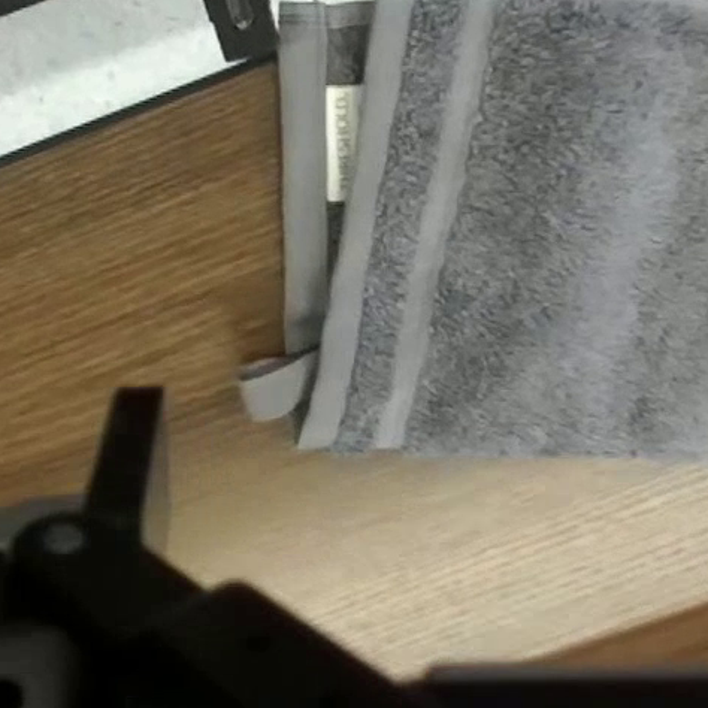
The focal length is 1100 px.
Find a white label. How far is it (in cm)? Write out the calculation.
Pixel: (345, 96)
Edge pixels: (344, 85), (344, 200)
Apparent size = 200 - 85 = 115 px
Real size ≈ 3.7 cm
Depth = focal length · real size / apparent size = 1100 · 3.7 / 115 = 35.4 cm
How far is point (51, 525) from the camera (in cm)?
11.4
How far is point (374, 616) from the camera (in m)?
0.449
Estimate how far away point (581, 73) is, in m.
0.328
